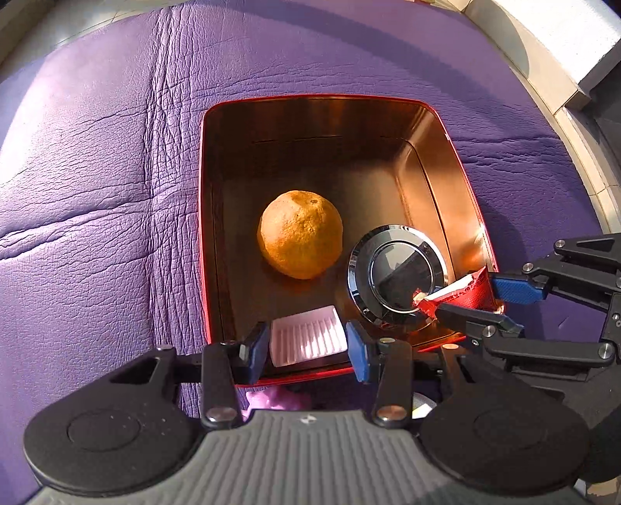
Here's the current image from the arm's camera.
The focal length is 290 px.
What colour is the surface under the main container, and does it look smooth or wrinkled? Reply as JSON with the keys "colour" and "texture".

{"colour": "purple", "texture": "wrinkled"}

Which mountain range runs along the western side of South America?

The Andes

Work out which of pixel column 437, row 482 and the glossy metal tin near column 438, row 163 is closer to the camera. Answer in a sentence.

Of the two, pixel column 437, row 482 and the glossy metal tin near column 438, row 163, the one nearest the camera is pixel column 437, row 482.

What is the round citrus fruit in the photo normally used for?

It is normally eaten or squeezed for juice.

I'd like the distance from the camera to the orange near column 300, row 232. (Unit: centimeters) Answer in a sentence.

Measured from the camera, the orange near column 300, row 232 is 16.9 cm away.

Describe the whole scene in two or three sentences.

A copper-coloured rectangular pan with a red rim sits on a wrinkled purple surface, holding an orange and a round, shiny silver-and-black object. Black gripper parts with blue tips reach in from the bottom and right, near a pale pink ridged item and a red wrapper. Light-coloured tiles show at the corners.

